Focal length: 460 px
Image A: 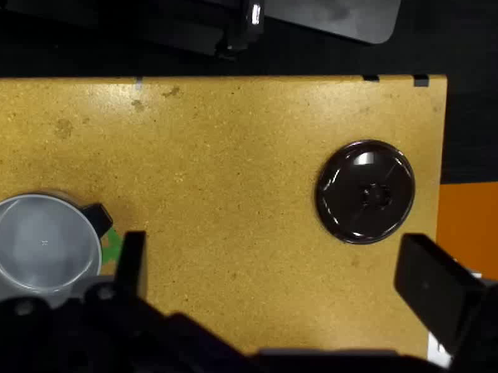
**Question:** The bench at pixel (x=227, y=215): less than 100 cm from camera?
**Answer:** yes

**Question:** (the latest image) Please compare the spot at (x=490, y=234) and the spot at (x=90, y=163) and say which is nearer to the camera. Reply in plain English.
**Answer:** The spot at (x=90, y=163) is closer.

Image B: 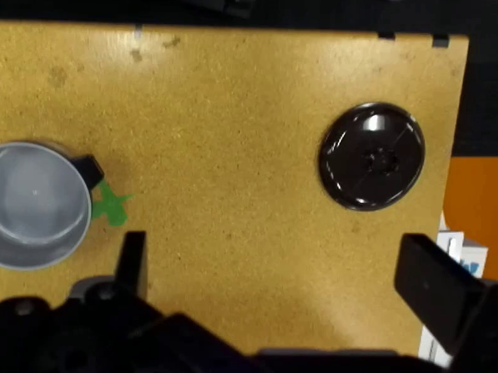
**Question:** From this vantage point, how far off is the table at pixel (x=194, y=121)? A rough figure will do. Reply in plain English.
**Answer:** The camera is 49 cm from the table at pixel (x=194, y=121).

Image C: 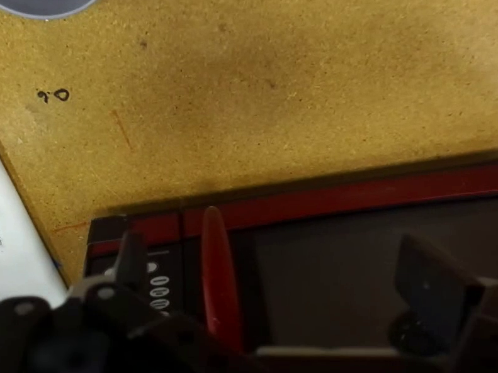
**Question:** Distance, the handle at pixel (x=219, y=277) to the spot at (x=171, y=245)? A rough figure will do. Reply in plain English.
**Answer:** They're about 10 cm apart.

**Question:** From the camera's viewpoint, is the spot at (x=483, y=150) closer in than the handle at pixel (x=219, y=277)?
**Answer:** no

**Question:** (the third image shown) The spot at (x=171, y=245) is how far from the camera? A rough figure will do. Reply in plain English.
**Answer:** 45 cm from the camera.

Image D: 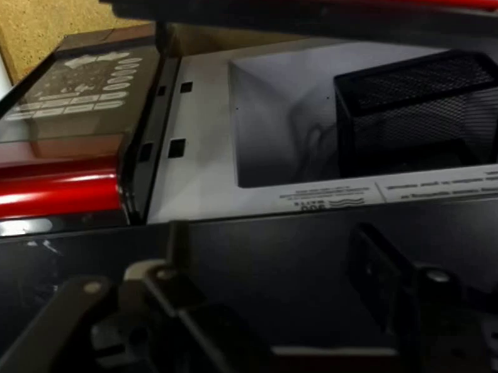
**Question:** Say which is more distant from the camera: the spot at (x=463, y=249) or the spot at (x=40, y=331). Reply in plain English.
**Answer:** I think the spot at (x=463, y=249).

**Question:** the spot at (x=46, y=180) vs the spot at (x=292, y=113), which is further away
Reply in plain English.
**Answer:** The spot at (x=292, y=113) is further away.

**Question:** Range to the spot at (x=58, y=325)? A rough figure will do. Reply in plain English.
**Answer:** The spot at (x=58, y=325) sits about 10 cm away.

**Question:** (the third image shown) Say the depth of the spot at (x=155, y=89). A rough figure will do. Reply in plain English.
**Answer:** The camera is 43 cm from the spot at (x=155, y=89).

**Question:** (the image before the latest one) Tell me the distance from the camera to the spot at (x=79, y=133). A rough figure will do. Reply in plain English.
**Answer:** 45 cm.

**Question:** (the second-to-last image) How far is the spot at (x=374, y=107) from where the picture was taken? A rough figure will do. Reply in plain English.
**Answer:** It's 48 cm away.

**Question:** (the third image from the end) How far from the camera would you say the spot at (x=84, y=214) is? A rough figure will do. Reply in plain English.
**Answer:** About 46 cm.

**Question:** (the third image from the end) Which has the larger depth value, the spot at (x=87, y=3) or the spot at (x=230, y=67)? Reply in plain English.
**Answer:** The spot at (x=87, y=3) is farther.

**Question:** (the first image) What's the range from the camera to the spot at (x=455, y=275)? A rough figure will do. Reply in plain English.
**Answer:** About 14 cm from the camera.

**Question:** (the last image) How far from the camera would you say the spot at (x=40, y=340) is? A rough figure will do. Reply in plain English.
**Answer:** Approximately 9 cm.

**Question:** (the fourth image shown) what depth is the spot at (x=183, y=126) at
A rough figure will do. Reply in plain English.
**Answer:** About 28 cm.

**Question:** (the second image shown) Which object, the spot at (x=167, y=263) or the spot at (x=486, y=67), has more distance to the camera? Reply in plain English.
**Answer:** It would be the spot at (x=486, y=67).

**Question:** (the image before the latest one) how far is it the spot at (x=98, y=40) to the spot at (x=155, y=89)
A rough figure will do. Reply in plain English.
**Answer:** roughly 7 cm

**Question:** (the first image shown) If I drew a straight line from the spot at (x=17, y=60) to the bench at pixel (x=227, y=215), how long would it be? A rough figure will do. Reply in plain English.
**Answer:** Around 88 cm.

